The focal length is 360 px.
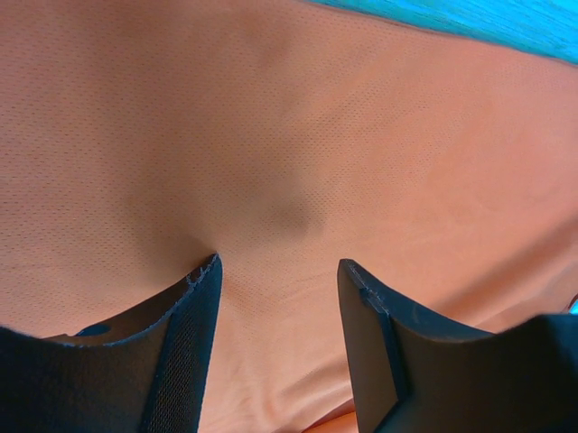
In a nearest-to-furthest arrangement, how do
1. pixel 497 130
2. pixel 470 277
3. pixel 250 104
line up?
pixel 250 104
pixel 497 130
pixel 470 277

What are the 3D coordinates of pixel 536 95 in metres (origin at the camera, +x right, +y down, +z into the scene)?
(0.135, -0.068, 0.193)

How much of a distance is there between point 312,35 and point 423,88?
62mm

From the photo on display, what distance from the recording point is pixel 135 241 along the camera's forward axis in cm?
13.4

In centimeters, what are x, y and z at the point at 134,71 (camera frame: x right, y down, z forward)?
(-4.7, -4.4, 10.5)

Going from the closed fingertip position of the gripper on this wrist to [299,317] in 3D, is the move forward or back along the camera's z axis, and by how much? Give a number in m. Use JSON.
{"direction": "forward", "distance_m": 0.053}

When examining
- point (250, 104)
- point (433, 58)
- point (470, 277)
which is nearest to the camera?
point (250, 104)

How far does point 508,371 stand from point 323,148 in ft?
0.386

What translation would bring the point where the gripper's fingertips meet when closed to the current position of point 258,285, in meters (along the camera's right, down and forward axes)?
(-0.012, 0.015, 0.025)

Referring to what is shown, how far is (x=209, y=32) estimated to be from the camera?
10.8 cm

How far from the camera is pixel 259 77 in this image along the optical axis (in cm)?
12.3

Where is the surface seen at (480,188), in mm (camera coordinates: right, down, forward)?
(116, -19, 214)

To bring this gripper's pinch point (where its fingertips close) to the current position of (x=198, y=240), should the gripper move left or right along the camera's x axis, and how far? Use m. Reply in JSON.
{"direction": "left", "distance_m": 0.034}

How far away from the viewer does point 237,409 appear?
22.2cm

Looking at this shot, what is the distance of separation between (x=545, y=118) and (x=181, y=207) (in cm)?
21.3

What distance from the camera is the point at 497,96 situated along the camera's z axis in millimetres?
180

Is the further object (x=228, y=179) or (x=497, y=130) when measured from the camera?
(x=497, y=130)

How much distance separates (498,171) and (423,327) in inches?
7.08

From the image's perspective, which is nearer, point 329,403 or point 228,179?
point 228,179

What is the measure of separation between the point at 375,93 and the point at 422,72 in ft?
0.082

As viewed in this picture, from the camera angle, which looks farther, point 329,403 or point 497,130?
point 329,403

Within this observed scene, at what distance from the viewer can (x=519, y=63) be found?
6.88 inches

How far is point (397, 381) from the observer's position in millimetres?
73

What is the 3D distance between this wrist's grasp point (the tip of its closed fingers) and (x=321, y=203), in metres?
0.034

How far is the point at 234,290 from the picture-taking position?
16.9 centimetres

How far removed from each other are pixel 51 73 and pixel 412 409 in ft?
0.400

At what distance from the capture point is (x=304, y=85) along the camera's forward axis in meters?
0.132
